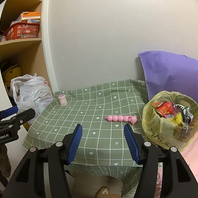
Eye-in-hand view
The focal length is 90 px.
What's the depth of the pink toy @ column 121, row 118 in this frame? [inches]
I'd say 16 in.
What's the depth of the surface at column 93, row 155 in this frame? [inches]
I'd say 12 in.
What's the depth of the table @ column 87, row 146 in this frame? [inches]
I'd say 13 in.
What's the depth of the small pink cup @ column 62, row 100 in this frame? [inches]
I'd say 24 in.
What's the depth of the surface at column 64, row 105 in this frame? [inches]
I'd say 24 in.
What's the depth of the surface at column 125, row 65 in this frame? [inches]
I'd say 21 in.
